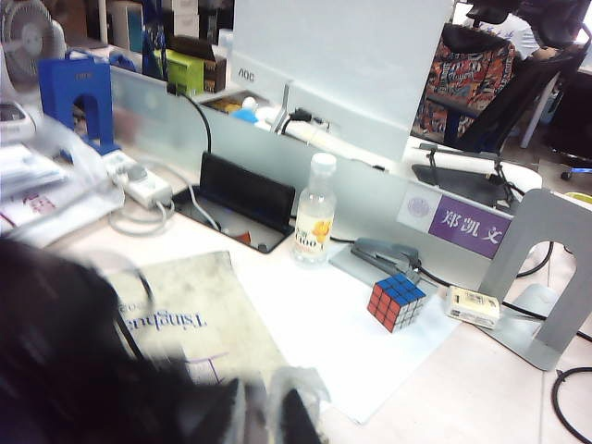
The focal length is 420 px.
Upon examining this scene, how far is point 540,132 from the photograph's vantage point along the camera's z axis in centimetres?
365.6

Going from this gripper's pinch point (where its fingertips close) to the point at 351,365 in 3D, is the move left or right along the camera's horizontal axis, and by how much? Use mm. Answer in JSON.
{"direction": "right", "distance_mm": 80}

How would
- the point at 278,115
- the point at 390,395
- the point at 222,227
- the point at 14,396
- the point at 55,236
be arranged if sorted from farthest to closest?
the point at 278,115
the point at 222,227
the point at 55,236
the point at 390,395
the point at 14,396

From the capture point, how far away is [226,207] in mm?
895

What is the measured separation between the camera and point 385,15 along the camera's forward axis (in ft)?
2.54

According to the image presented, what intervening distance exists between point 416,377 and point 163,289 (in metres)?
0.39

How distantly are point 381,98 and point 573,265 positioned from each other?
0.53m

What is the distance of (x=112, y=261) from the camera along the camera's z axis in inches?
27.49

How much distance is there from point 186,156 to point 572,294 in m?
0.81

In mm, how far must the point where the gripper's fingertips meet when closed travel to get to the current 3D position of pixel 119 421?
108

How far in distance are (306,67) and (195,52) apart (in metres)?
0.41

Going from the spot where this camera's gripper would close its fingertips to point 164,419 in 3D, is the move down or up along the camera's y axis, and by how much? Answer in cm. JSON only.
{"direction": "down", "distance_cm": 4.4}

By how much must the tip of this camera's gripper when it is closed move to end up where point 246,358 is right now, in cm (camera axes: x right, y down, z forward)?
(-6.5, 14.8, 47.1)

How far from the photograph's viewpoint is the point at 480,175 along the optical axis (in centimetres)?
103.5

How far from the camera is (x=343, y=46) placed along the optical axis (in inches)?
33.57

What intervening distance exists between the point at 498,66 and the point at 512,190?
229.2 cm

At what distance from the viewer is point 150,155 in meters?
1.04

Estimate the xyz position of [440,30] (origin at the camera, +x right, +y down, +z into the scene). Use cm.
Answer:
(23.9, -32.7, 72.6)

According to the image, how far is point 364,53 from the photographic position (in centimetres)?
82.6

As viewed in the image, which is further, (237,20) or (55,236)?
(237,20)

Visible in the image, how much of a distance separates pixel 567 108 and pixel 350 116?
10.781 ft

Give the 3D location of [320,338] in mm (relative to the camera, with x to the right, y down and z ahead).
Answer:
(28, 174, 624)

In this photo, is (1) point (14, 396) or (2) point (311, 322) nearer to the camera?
(1) point (14, 396)

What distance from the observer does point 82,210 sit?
0.77 m

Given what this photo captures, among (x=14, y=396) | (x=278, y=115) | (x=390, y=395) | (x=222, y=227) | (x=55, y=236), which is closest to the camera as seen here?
(x=14, y=396)

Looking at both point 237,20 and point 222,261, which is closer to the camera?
point 222,261

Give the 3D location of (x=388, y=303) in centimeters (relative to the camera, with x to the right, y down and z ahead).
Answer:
(13.4, 12.7, 64.3)
